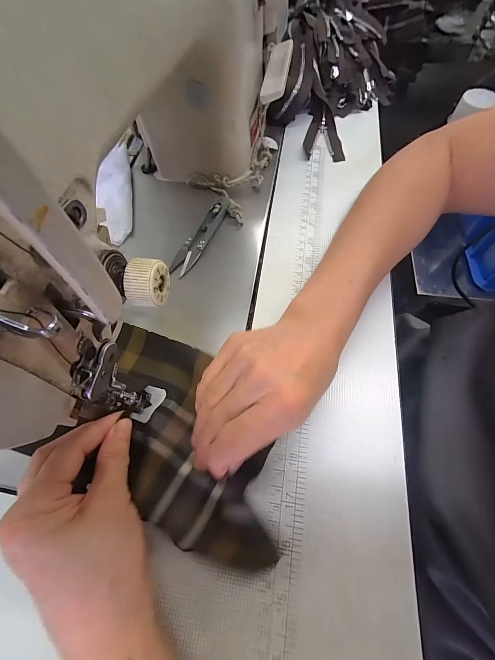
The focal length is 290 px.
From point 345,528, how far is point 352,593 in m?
0.032

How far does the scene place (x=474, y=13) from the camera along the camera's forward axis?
1749mm

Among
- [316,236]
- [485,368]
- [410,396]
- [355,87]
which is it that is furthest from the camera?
[355,87]

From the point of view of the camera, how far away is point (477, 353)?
0.232 m

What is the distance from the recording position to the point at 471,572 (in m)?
0.211

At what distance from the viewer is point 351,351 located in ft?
0.779

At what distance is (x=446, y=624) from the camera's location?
0.267m

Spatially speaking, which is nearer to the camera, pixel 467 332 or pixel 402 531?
pixel 402 531

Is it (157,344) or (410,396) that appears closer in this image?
(157,344)

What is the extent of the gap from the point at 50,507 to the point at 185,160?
361 mm

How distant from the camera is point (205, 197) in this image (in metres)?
0.322

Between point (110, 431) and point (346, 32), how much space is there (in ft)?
1.827

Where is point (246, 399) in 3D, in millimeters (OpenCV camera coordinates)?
(0, 38, 157)

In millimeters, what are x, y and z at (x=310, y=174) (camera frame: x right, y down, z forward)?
(73, -180, 329)

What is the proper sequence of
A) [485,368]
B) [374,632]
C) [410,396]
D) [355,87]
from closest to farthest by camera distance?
[374,632] → [485,368] → [410,396] → [355,87]

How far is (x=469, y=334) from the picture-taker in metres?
0.241

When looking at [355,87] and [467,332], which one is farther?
[355,87]

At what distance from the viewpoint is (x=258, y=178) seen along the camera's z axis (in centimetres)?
31.2

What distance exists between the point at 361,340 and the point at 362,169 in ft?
0.715

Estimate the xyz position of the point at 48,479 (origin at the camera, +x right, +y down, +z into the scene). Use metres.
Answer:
(-0.106, 0.079, 0.151)

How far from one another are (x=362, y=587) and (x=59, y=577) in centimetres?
16.2

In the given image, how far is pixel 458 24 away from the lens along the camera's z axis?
1.714 meters
